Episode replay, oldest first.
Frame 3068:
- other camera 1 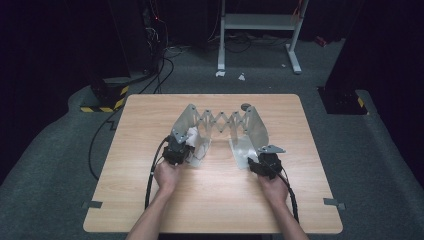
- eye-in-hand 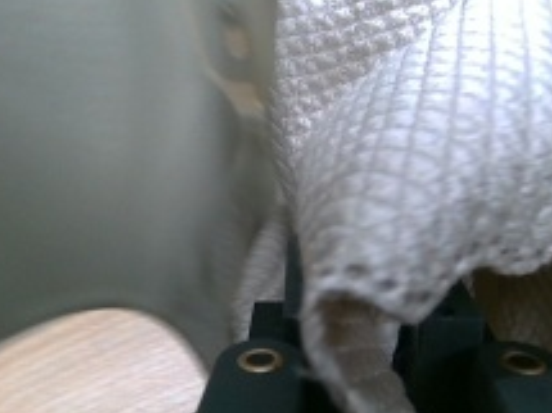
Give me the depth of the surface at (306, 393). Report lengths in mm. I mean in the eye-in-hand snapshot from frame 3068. Looks like 70mm.
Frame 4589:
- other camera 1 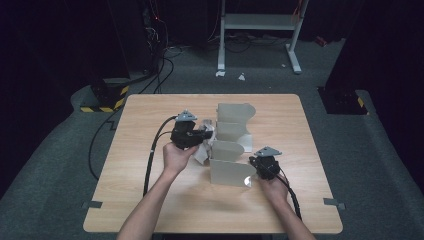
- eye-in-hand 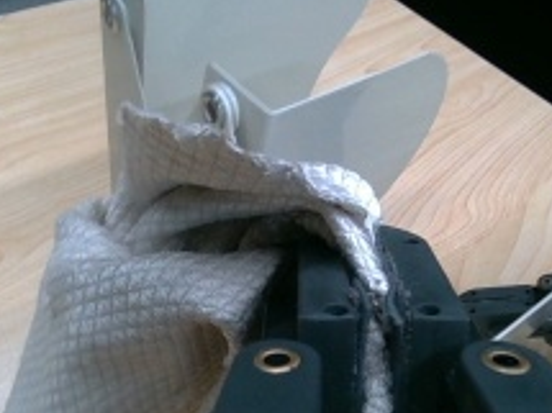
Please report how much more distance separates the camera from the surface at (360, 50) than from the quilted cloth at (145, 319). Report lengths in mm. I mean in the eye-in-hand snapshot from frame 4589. 362mm behind.
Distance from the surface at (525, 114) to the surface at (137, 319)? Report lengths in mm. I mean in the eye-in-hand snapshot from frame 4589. They're about 428mm apart.
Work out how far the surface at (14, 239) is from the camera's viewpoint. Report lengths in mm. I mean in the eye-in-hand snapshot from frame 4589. Depth: 278mm.
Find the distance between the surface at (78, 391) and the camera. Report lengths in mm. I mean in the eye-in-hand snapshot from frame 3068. Looks like 148mm.
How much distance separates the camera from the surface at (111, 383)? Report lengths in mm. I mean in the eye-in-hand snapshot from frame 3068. I'd estimate 148mm.
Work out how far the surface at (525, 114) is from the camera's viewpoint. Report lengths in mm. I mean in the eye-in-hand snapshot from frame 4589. I'd say 449mm.
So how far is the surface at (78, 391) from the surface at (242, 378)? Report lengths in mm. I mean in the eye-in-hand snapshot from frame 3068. Approximately 96mm.
